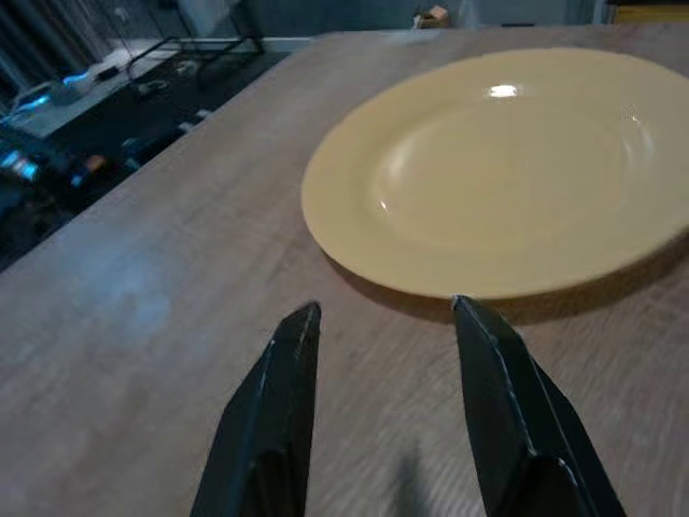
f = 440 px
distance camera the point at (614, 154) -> 20.1 centimetres.
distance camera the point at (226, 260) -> 24.3 centimetres.
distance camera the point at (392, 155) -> 26.1 centimetres.
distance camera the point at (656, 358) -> 14.0 centimetres.
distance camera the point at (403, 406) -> 15.3 centimetres.
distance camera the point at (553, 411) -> 7.0 centimetres.
